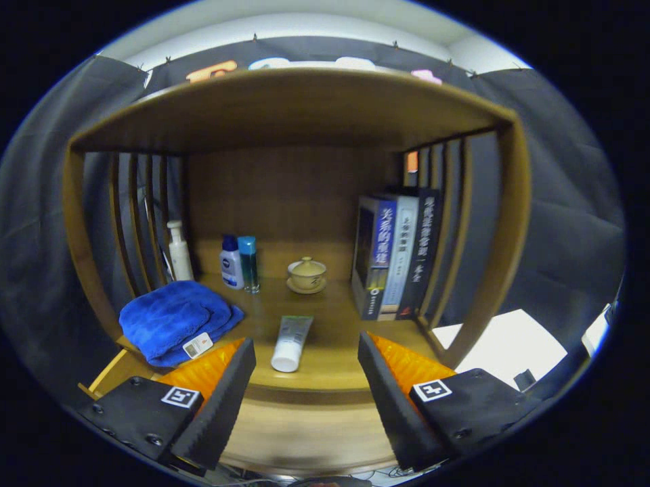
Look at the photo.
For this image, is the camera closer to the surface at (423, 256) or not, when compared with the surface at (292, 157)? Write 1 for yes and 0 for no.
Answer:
1
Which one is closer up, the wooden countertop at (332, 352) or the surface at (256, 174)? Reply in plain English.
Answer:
The closer one is the wooden countertop at (332, 352).
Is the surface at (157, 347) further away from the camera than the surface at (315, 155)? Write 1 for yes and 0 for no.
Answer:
0
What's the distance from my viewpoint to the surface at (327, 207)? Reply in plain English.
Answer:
Around 21.2 in.
